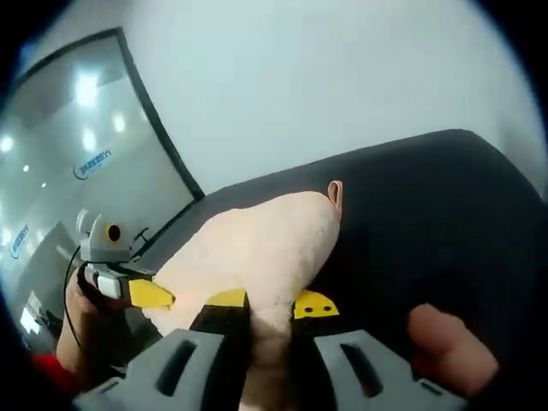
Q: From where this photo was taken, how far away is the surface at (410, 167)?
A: Around 0.269 m.
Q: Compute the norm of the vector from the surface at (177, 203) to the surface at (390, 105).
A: Just about 1.128 m.
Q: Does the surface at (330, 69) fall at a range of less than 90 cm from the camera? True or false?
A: true
